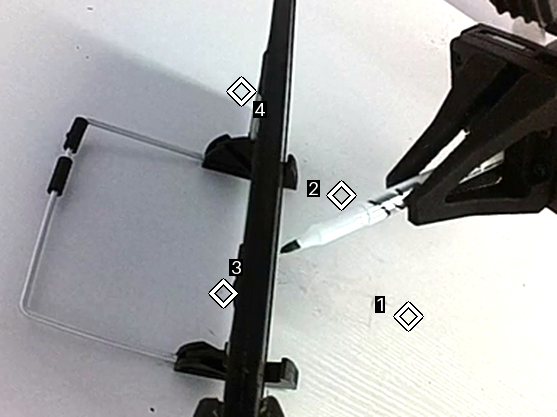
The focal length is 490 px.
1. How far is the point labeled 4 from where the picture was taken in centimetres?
43.2 cm
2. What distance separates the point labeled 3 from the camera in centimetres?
32.3 cm
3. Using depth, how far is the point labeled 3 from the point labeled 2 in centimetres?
13.8 cm
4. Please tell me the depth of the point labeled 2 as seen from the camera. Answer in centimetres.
40.5 cm
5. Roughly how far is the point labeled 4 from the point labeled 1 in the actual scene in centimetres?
23.9 cm
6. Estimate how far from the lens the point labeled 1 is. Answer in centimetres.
36.2 cm
